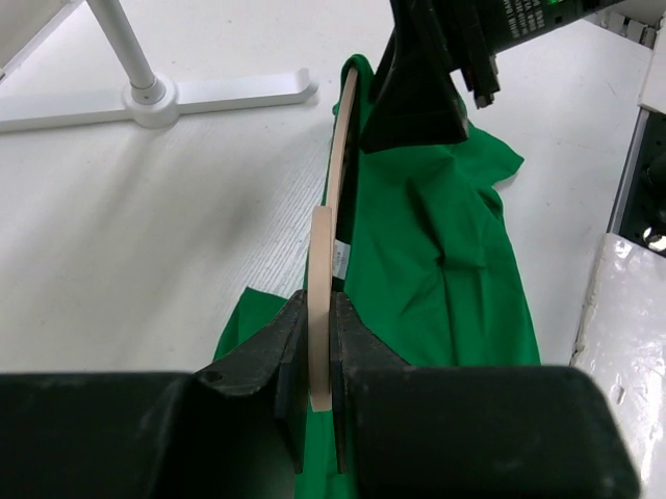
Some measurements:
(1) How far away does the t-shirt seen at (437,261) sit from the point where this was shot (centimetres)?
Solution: Approximately 42.2 cm.
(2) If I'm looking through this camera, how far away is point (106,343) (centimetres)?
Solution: Approximately 38.4 cm.
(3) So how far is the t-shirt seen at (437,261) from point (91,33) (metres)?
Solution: Approximately 0.497 m.
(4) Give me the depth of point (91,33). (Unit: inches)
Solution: Approximately 19.4 in.
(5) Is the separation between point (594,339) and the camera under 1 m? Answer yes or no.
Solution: Yes.
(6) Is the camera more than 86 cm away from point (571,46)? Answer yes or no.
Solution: No.
